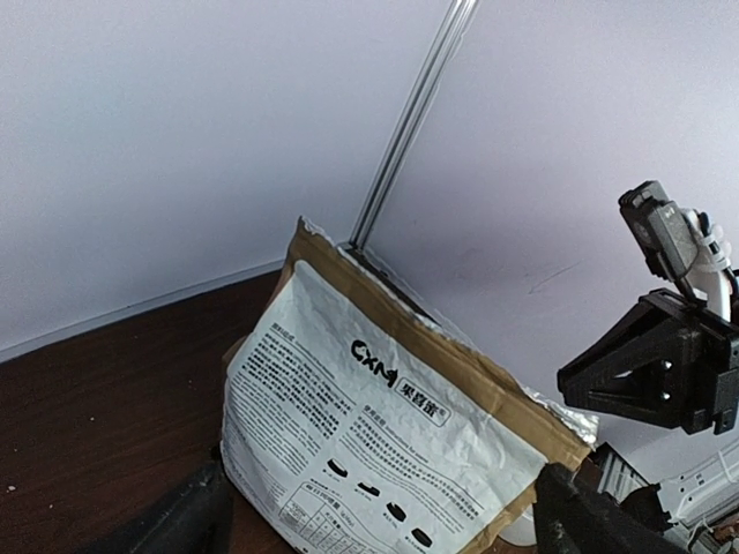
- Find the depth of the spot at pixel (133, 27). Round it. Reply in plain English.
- Roughly 11 in from the viewpoint.
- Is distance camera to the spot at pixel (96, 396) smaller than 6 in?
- No
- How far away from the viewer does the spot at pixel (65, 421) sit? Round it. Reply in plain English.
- 13 in, roughly.
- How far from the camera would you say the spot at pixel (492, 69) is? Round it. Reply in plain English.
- Depth: 24 in.
